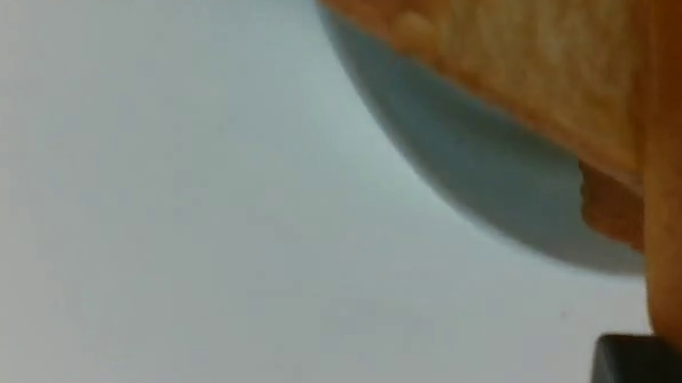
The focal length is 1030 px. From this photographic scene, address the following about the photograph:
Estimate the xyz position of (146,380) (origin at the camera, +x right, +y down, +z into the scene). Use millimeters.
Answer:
(-27, 26, 144)

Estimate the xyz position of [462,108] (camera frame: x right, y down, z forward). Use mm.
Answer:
(18, -12, 151)

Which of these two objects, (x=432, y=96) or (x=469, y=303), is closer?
(x=432, y=96)

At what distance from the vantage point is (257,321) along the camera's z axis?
5.97 inches

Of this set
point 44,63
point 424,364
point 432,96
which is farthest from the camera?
point 424,364

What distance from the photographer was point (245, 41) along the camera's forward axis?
136 millimetres

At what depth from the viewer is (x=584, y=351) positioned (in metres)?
0.196

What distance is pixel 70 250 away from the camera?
132 millimetres

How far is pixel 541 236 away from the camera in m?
0.154

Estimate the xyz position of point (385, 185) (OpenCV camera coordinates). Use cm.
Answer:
(0.7, -0.1, 15.7)

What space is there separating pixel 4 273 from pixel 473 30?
0.073m

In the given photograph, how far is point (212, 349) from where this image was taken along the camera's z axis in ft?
0.488

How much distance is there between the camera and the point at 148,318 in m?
0.141

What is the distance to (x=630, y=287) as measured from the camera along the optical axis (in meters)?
0.198

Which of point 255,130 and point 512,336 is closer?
point 255,130

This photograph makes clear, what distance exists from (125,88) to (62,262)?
0.023 meters

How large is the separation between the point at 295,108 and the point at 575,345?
0.082m

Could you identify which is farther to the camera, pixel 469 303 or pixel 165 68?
pixel 469 303

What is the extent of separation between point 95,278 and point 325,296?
37 mm

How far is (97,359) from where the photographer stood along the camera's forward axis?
5.47 inches

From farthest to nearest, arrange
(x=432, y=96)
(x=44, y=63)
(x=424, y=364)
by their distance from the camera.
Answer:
1. (x=424, y=364)
2. (x=432, y=96)
3. (x=44, y=63)

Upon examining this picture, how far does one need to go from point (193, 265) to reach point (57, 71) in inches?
1.32

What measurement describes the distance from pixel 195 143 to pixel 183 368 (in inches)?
1.29
